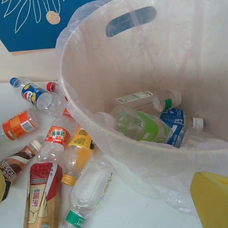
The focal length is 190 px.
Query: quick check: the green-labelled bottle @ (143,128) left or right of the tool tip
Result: Right.
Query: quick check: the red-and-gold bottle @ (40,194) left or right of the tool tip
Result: Left.
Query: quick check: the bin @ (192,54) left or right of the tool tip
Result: Right.
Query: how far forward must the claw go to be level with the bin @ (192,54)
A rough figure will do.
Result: 28cm.
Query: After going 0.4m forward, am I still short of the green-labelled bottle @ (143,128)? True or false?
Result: False.
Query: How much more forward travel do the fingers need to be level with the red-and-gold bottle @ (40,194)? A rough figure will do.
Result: 19cm.
